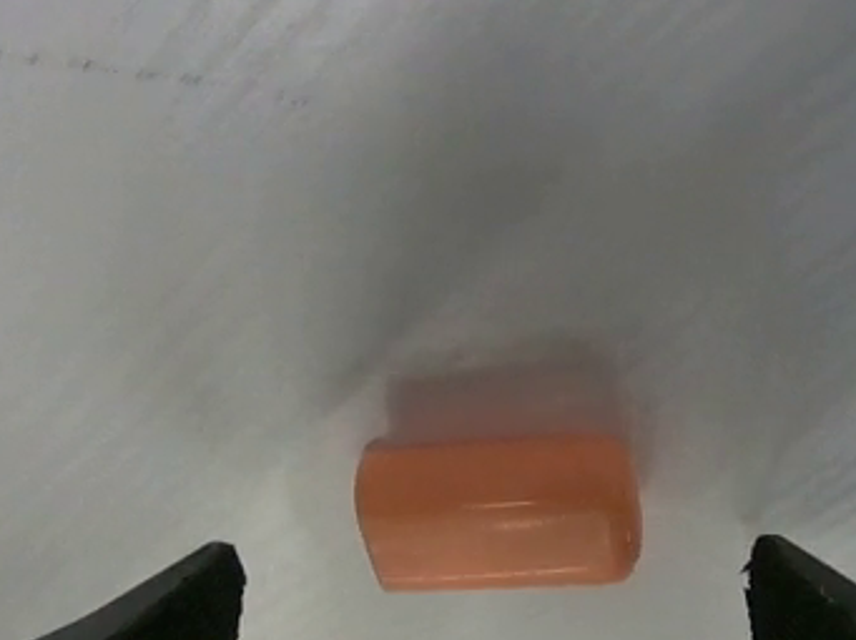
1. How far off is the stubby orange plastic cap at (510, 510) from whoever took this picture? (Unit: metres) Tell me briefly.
The camera is separated from the stubby orange plastic cap at (510, 510) by 0.140 metres.
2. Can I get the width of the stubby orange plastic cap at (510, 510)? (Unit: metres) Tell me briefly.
To grasp the stubby orange plastic cap at (510, 510), the gripper must open about 0.022 metres.
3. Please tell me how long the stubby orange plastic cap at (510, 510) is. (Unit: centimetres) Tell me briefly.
The longest side of the stubby orange plastic cap at (510, 510) is approximately 4.1 centimetres.
